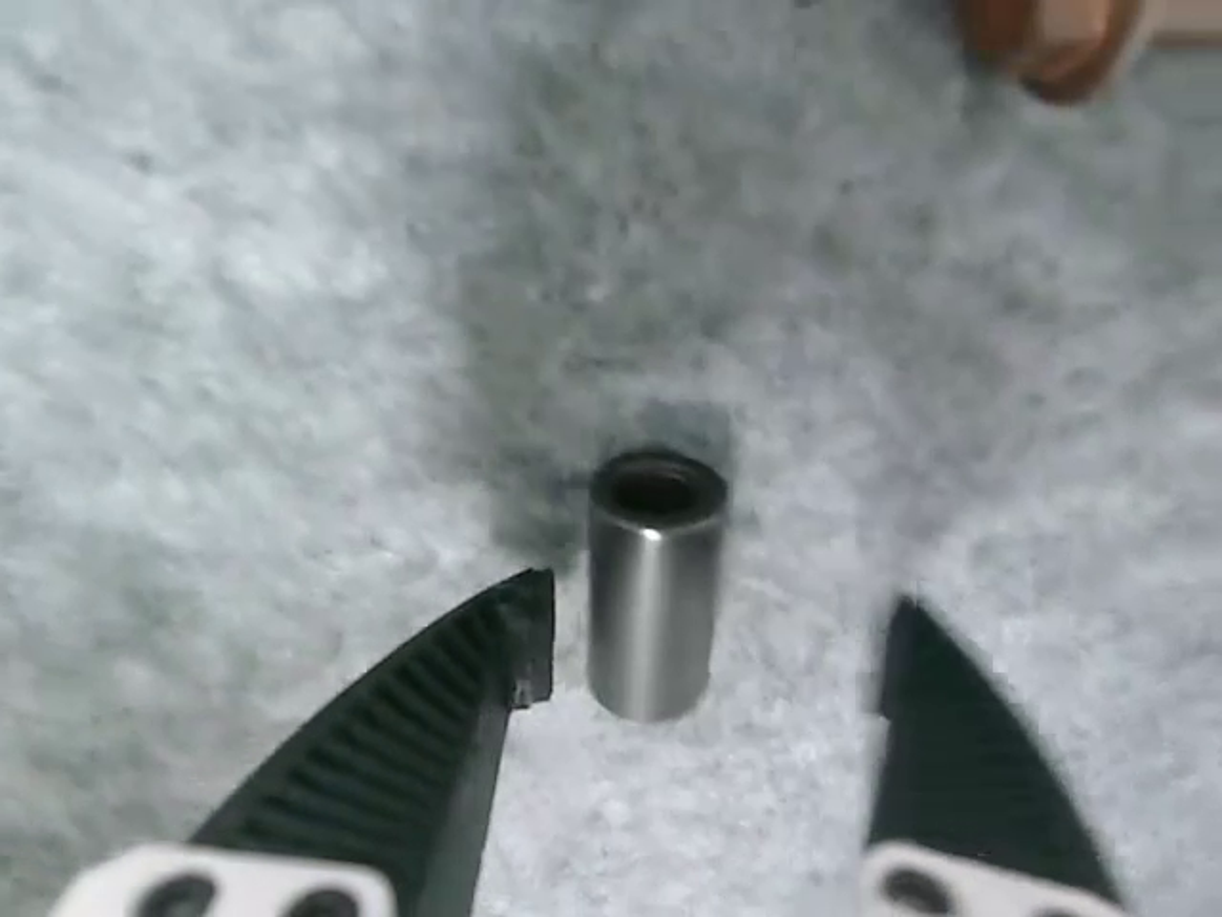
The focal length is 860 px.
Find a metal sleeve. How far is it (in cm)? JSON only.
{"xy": [653, 575], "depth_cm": 10.8}
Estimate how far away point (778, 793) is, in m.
0.155
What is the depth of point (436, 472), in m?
0.117
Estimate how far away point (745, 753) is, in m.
0.149
